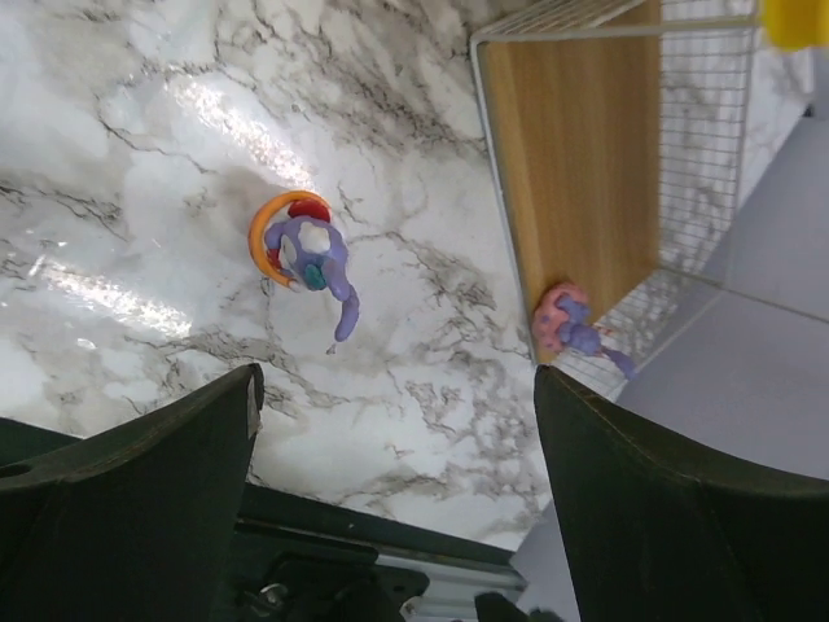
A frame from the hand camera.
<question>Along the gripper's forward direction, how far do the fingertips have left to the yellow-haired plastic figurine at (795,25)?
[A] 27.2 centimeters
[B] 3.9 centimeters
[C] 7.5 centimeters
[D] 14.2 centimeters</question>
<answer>B</answer>
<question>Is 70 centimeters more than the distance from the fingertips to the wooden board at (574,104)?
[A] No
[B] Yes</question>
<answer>B</answer>
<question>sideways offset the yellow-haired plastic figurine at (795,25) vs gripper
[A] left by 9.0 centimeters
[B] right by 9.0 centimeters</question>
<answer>B</answer>
